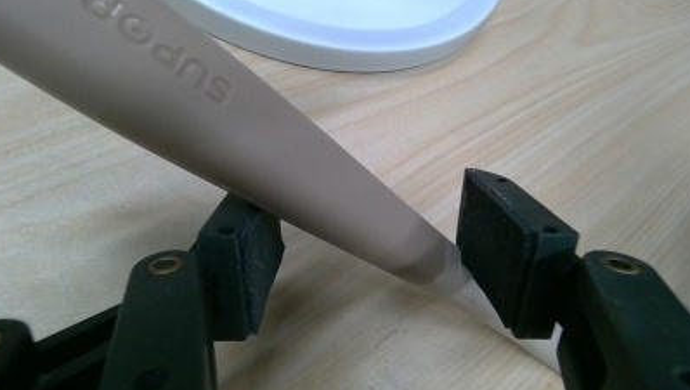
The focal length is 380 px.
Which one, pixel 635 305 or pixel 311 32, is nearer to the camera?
pixel 635 305

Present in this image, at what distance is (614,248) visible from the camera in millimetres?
161

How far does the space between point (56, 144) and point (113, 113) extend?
79mm

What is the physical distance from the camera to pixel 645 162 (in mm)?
191

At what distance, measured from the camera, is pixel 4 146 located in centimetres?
10.5

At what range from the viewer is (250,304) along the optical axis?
2.96 inches

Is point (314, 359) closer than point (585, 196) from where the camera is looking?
Yes

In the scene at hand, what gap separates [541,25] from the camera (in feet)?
0.69

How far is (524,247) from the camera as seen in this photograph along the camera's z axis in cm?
7.4

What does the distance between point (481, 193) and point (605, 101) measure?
6.32 inches

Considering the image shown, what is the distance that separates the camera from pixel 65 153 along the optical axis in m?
0.11

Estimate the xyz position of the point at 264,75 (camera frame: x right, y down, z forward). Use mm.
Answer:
(-30, -44, 140)

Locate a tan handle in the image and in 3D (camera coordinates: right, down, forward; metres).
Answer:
[240, 103], at (-0.016, -0.014, 0.057)

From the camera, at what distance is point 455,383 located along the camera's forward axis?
11.8 cm

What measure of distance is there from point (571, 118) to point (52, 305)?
218 mm

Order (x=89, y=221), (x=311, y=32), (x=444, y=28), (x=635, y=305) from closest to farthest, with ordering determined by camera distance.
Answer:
(x=635, y=305) < (x=89, y=221) < (x=311, y=32) < (x=444, y=28)

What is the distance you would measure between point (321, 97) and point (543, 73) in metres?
0.12

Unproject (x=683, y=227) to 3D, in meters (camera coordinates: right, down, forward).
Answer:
(0.165, 0.016, 0.180)
